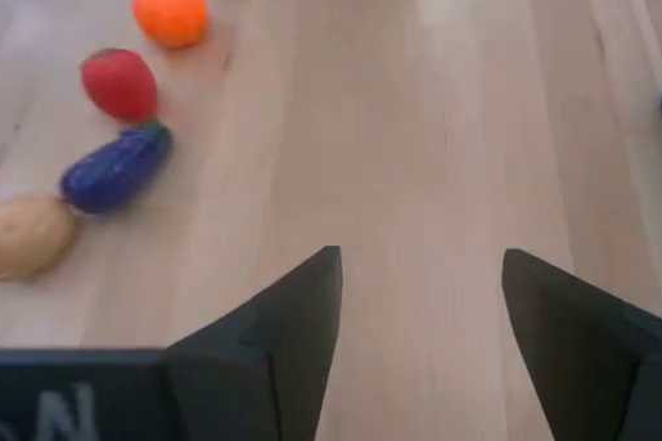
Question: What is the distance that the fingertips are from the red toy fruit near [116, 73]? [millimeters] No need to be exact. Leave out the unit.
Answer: 261

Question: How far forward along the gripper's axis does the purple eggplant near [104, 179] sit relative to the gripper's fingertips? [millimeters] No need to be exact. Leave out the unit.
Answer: 139

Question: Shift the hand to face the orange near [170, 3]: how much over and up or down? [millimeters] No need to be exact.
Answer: left 164 / up 89

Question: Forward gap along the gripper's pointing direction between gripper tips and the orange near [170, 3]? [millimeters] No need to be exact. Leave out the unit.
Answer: 238

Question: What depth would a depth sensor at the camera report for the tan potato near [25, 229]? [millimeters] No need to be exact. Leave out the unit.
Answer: 228

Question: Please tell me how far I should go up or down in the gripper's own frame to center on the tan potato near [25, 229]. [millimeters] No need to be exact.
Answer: down 36

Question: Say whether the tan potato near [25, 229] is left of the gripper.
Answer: yes

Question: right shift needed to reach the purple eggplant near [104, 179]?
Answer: no

